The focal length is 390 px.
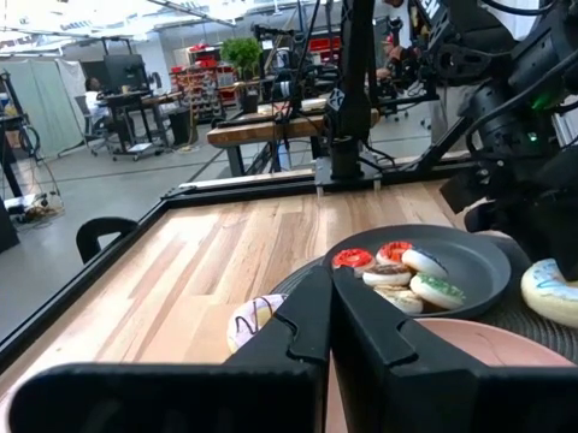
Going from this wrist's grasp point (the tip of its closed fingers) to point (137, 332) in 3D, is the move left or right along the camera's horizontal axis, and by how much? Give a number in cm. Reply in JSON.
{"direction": "left", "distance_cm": 17.4}

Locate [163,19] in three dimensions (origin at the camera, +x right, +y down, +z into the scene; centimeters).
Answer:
(-146.3, -229.2, 457.1)

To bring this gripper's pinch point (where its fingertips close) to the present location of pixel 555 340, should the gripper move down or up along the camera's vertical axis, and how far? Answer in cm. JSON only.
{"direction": "down", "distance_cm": 8.1}

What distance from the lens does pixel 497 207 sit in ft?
1.320

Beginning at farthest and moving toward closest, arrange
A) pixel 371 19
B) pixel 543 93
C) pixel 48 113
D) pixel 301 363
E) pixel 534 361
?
pixel 48 113
pixel 371 19
pixel 543 93
pixel 534 361
pixel 301 363

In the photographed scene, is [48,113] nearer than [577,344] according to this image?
No

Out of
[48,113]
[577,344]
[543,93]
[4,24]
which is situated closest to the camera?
[577,344]

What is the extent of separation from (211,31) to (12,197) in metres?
2.792

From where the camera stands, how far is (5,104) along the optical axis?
4109mm

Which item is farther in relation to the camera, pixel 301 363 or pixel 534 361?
pixel 534 361

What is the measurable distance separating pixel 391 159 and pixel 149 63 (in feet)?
15.523

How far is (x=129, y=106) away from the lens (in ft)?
15.441

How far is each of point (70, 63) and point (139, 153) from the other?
125.2 cm

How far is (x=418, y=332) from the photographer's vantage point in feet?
0.219

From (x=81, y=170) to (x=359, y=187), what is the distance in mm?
4884

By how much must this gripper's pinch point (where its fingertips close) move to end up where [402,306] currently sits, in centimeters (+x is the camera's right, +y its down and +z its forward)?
(9.0, 6.1, 23.8)

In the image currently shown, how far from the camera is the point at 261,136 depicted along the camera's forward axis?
160.9 cm

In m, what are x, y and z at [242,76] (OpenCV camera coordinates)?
(-0.243, -0.739, 2.065)

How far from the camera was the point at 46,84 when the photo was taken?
14.959 feet

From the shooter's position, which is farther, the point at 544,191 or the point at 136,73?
the point at 136,73

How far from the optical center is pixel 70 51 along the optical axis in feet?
15.026

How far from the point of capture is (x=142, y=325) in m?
0.427

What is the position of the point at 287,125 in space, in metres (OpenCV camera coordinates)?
(-0.007, -0.375, 1.616)

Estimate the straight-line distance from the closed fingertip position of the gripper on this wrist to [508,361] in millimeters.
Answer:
246

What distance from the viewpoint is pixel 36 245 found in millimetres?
3216

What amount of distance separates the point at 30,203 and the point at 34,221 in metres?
0.231

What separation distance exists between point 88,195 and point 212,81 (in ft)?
5.954
